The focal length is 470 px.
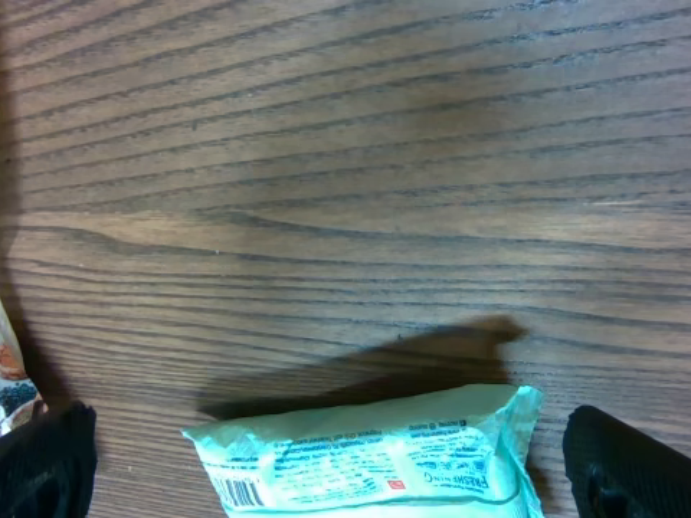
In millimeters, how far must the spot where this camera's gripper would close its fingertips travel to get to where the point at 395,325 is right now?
65

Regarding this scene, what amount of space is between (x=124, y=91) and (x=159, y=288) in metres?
0.069

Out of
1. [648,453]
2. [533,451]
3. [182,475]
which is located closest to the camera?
[648,453]

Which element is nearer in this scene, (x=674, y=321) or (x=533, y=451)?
(x=674, y=321)

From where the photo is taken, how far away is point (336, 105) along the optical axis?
0.137 metres

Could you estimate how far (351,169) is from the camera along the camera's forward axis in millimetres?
142

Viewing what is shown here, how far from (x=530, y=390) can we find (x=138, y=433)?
0.529 feet

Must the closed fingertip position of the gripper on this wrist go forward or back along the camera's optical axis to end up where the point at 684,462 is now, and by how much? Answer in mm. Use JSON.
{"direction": "back", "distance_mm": 25}

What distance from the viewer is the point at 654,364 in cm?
14.2

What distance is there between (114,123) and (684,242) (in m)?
0.177

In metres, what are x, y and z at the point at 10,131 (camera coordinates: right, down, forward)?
(-0.118, -0.045, 0.163)

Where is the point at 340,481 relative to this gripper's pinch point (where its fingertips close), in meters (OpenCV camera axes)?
(-0.001, 0.037, 0.054)

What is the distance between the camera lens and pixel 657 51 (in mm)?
116

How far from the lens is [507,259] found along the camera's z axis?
0.462 ft

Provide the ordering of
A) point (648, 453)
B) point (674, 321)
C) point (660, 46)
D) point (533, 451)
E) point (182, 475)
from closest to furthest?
point (648, 453) → point (660, 46) → point (674, 321) → point (533, 451) → point (182, 475)

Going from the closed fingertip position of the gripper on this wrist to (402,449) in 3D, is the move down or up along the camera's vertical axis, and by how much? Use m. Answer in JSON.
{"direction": "down", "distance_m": 0.022}

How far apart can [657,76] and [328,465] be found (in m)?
0.143

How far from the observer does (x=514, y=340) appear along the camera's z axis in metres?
0.149

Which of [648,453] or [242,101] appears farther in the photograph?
[242,101]

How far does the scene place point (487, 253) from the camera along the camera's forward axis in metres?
0.142

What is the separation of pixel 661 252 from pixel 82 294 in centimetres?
19.8

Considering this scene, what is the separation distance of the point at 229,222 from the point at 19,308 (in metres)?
0.107

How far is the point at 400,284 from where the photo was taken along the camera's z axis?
151 mm

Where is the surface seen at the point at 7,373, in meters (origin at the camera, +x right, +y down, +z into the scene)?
(-0.129, 0.044, 0.176)

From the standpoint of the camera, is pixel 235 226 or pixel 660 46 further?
pixel 235 226

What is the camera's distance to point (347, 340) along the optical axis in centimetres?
16.2

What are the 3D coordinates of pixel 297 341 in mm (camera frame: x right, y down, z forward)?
(-17, 29, 166)
